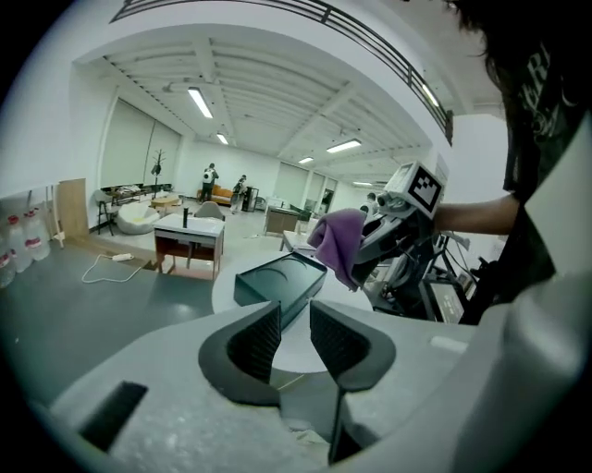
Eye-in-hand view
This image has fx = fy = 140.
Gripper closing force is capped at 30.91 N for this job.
<question>How much more remote from the camera is the spot at x=352, y=134 than the box at x=277, y=288 (centimeters)?</question>
<answer>approximately 232.0 centimetres</answer>
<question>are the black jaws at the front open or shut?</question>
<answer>They're open, with a gap between them.</answer>
<question>Between the spot at x=229, y=282 and the cloth at x=338, y=241, what's closest to the camera?</question>
<answer>the cloth at x=338, y=241</answer>
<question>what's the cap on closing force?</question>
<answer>30.91 N</answer>
<question>Work out how far the cloth at x=338, y=241 is from the box at x=277, y=288. Give it in centimeters.</question>
<answer>approximately 18.4 centimetres</answer>
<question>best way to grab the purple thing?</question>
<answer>Pinch a fold of the fabric gently</answer>
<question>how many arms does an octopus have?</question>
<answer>Eight</answer>
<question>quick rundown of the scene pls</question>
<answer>It's a big white-walled indoor room with strip lights on the ceiling, tables and chairs, and a couple of people standing in the back. Up close there's a dark rectangular container on a round white surface, and someone on the right is holding a second gripper device with a black and white marker on it.</answer>
